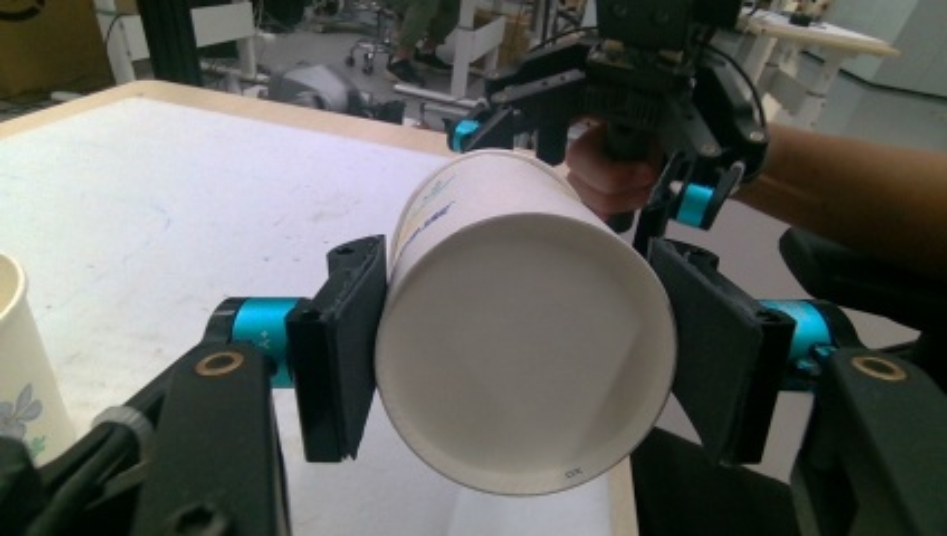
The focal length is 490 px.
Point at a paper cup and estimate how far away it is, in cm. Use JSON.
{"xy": [528, 342], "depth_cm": 8.8}
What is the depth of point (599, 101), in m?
0.233
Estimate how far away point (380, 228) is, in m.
0.372
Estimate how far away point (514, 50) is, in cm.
318.8
